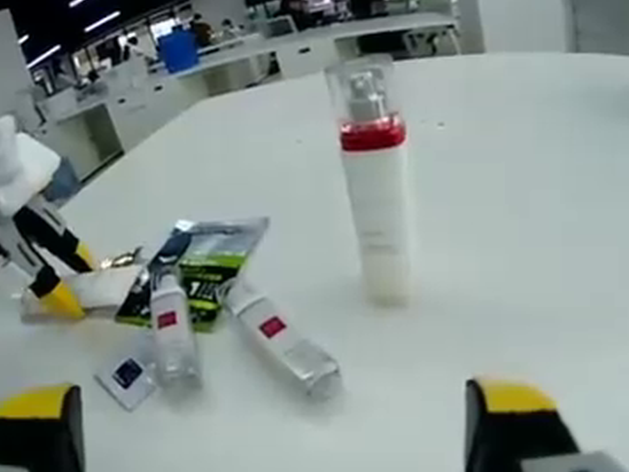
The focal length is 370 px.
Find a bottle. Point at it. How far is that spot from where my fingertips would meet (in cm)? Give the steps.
Where the fingertips would meet: at (303, 373), depth ≈ 12.8 cm
Bottle: at (372, 130), depth ≈ 19.3 cm
Ahead = object depth - fingertip depth = 19.3 - 12.8 = 6.5 cm
Right of the fingertips ≈ 4.3 cm
Down from the fingertips ≈ -10.5 cm
Total distance = √(ahead² + right² + down²) = √(6.5² + 4.3² + (-10.5)²) = 13.1 cm
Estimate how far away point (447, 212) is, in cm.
32.0
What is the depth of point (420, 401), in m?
0.181
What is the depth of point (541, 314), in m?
0.195
